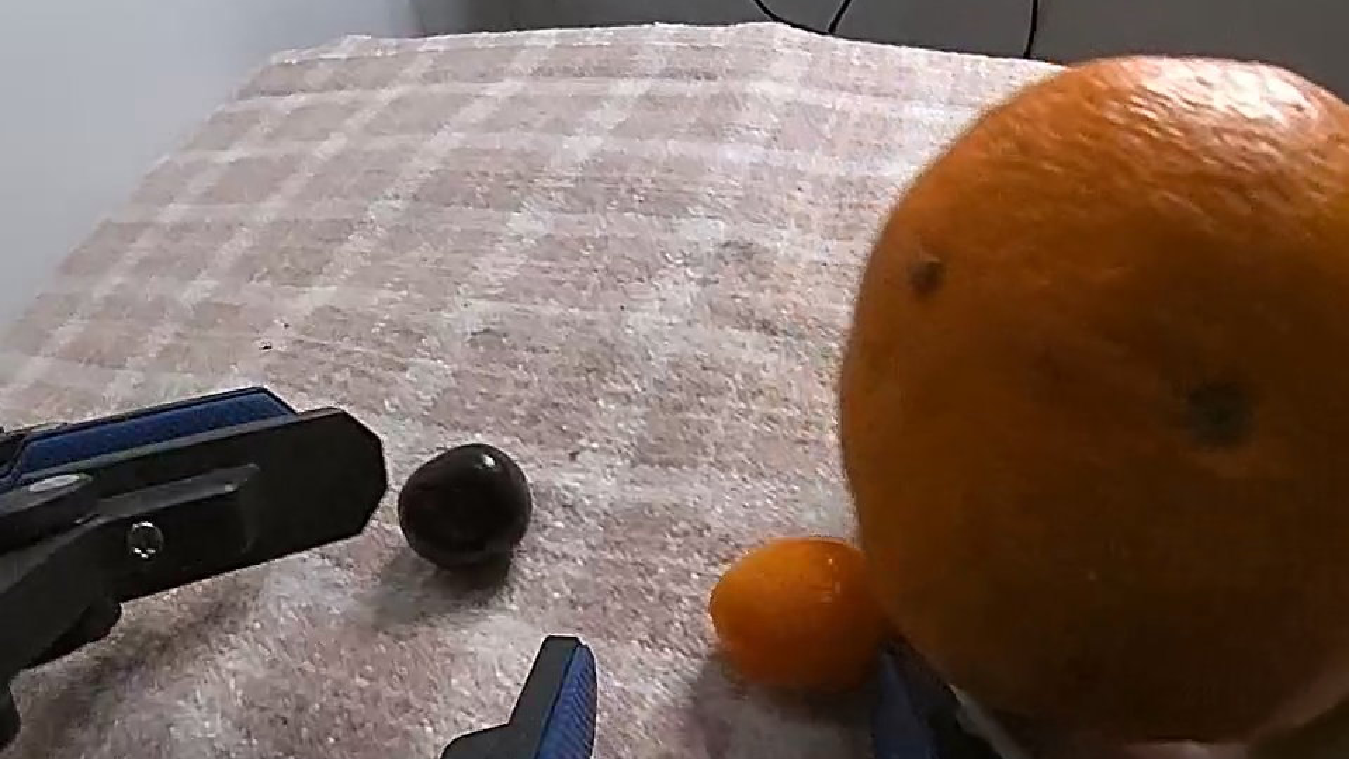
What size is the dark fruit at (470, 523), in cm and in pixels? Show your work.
Real size ≈ 2.1 cm
Edges: (446, 450), (484, 564)
Apparent size = √((484 - 446)² + (564 - 450)²) = 120 px
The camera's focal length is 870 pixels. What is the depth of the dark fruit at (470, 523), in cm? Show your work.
Distance from the camera = focal length × real size / apparent size = 870 × 2.1 / 120 = 15.2 cm
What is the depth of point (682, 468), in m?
0.166
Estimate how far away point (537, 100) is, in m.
0.272
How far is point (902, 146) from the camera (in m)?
0.237
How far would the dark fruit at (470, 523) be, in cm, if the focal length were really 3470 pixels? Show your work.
Distance from the camera = focal length × real size / apparent size = 3470 × 2.1 / 120 = 60.7 cm
